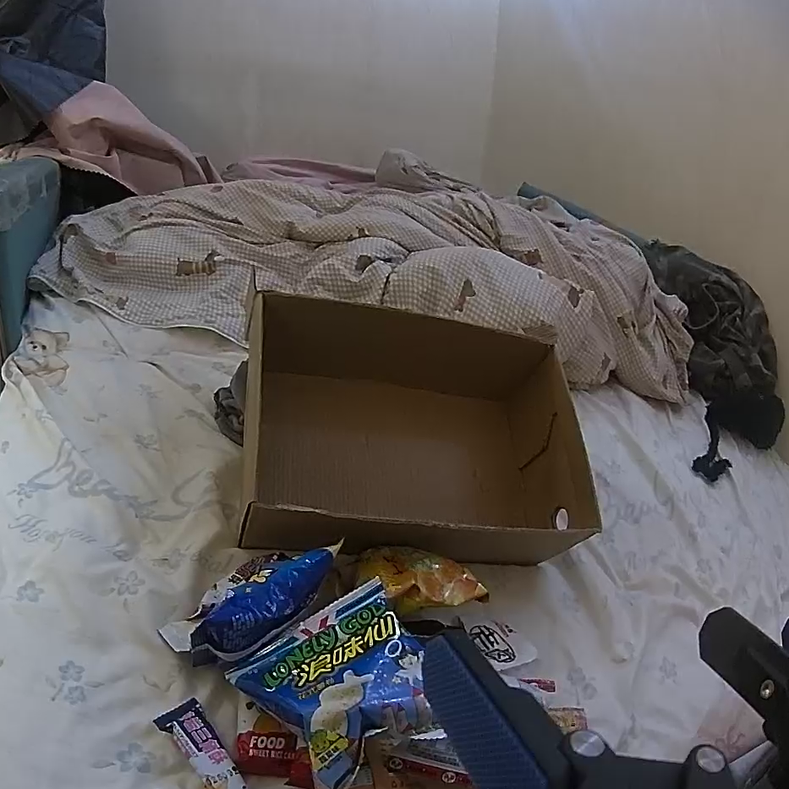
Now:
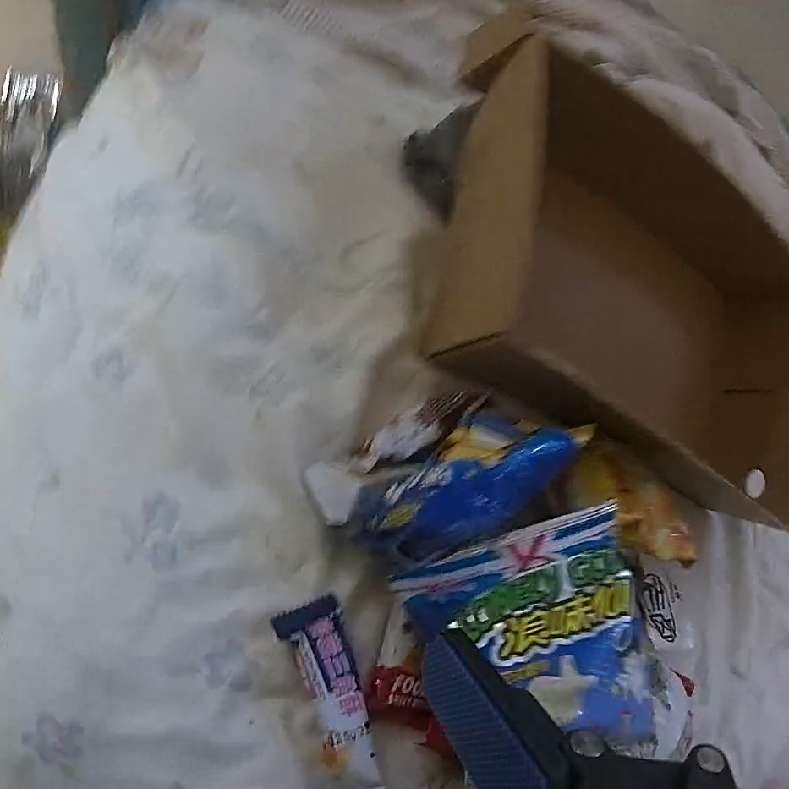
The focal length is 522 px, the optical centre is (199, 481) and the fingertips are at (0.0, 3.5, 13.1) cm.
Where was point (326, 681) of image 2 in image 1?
[196, 745]
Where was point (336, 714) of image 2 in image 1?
[207, 764]
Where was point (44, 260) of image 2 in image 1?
out of view
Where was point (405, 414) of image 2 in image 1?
[222, 580]
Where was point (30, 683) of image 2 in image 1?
out of view
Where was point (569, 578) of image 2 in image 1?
[343, 630]
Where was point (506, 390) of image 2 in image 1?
[291, 546]
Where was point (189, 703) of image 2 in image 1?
[109, 783]
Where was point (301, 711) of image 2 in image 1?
[191, 778]
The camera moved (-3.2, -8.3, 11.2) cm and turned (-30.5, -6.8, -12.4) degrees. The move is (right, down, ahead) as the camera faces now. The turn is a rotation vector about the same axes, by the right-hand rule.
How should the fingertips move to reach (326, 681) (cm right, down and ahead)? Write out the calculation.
In image 1: (196, 745)
Lens distortion: too large to triangulate
Depth by eye ≈ 18.8 cm
Right of the camera ≈ 4.9 cm
Down from the camera ≈ 7.7 cm
From the fingertips = (right, down, depth) - fingertips = (4.9, 7.7, 18.8) - (0.0, 3.5, 13.1) = (4.9, 4.2, 5.7) cm
If I closed now, would that point be between the fingertips? no
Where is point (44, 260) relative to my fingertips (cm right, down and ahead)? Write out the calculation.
In image 1: out of view, so can't triangulate
Depth by eye ≈ 26.8 cm
Right of the camera ≈ -8.8 cm
Down from the camera ≈ -12.5 cm
From the fingertips = (right, down, depth) - fingertips = (-8.8, -12.5, 26.8) - (0.0, 3.5, 13.1) = (-8.8, -16.0, 13.7) cm
If I closed now, would that point be between the fingertips? no
